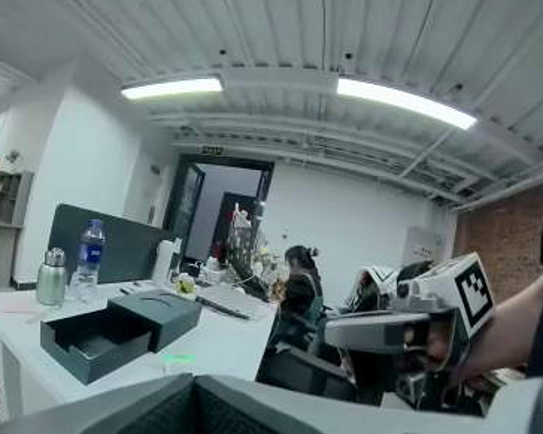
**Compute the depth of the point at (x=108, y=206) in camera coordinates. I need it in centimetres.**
257.8

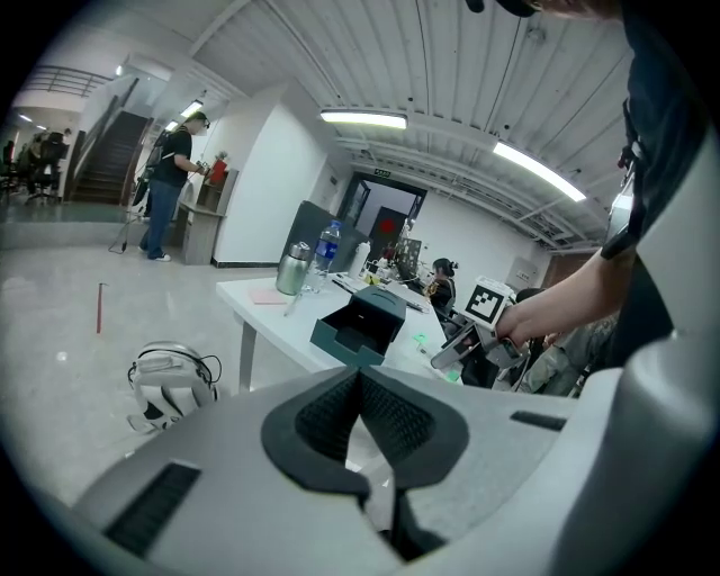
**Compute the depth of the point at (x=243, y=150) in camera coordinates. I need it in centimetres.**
162.6

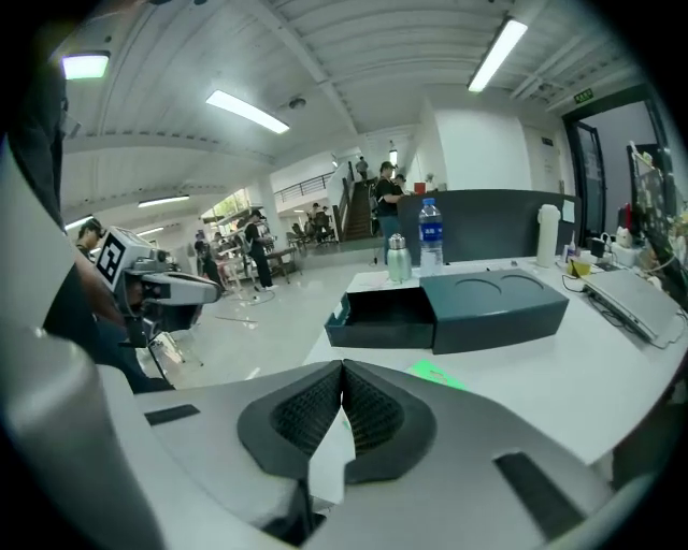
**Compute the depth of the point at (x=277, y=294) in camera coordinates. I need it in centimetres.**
255.5

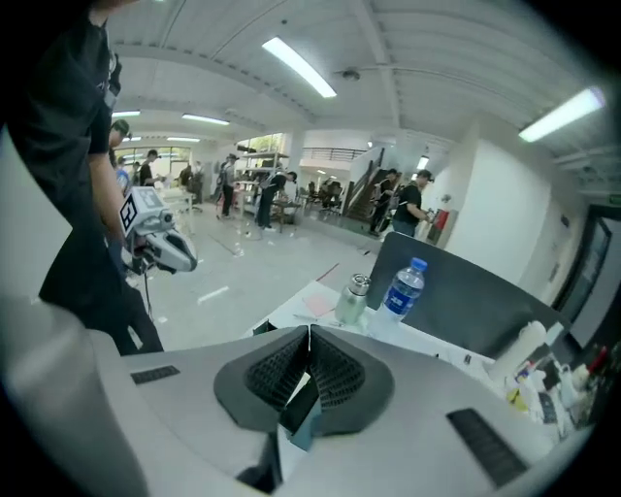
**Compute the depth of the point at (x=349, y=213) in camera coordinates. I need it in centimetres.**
369.4

